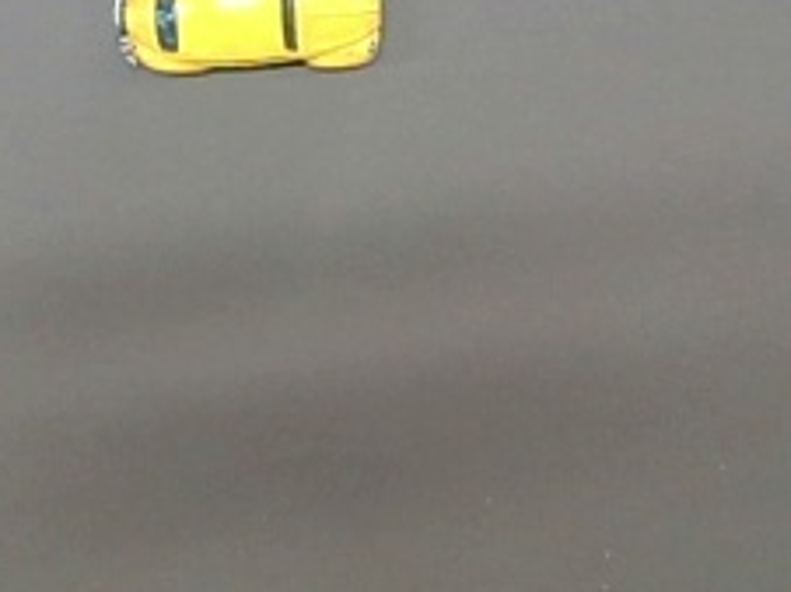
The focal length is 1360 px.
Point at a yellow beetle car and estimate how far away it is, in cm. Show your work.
Position in the image: (309, 8)
Edges: (116, 15), (379, 9)
Apparent size = sqrt((379 - 116)^2 + (15 - 9)^2) = 263 px
True size: about 10.9 cm
Distance = focal length * true size / apparent size = 1360 * 10.9 / 263 = 56.4 cm
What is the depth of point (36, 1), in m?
0.576
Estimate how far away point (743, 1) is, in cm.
58.0
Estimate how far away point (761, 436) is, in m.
0.613
